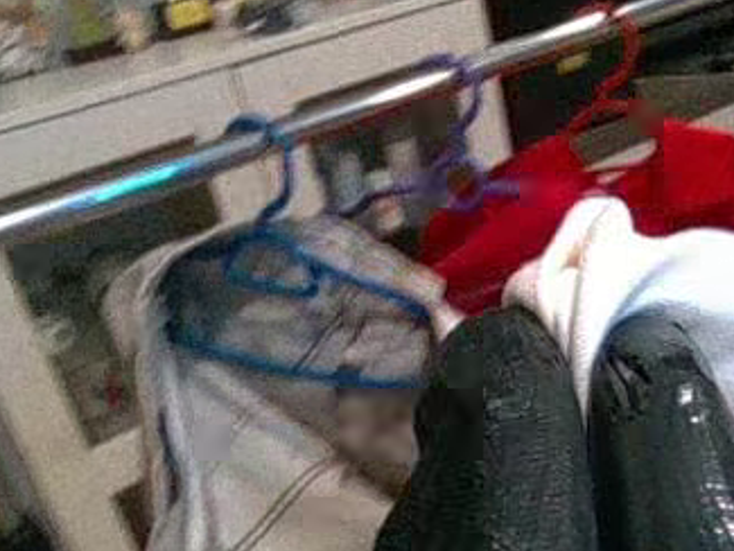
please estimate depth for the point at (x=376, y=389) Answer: Around 60.7 centimeters.
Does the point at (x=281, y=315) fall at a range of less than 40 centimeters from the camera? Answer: no
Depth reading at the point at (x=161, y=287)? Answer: It's roughly 63.1 centimeters from the lens.
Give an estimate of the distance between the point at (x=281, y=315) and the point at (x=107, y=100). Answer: 50.9 centimeters or so.
